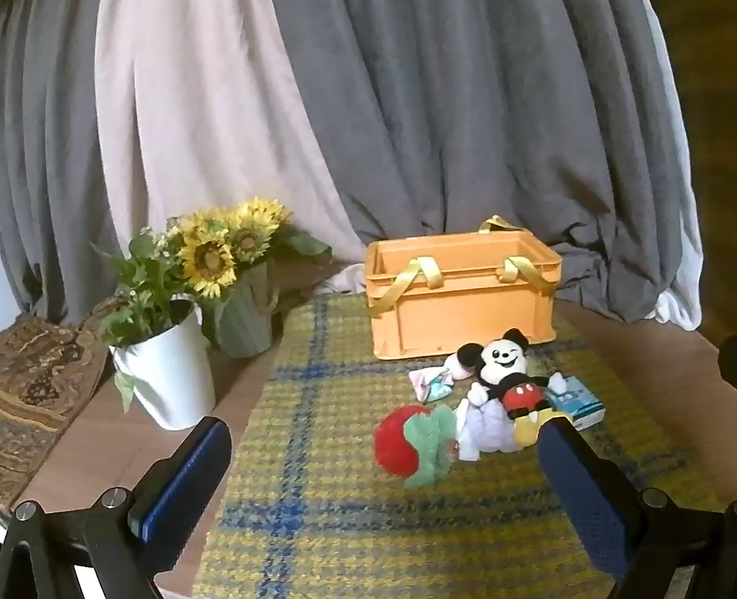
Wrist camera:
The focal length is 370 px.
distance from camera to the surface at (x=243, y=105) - 61.1 cm
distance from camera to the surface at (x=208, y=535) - 29.6 cm
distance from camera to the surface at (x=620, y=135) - 45.8 cm
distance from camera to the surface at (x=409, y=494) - 33.1 cm
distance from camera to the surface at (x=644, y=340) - 49.9 cm
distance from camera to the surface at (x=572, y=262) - 64.7 cm
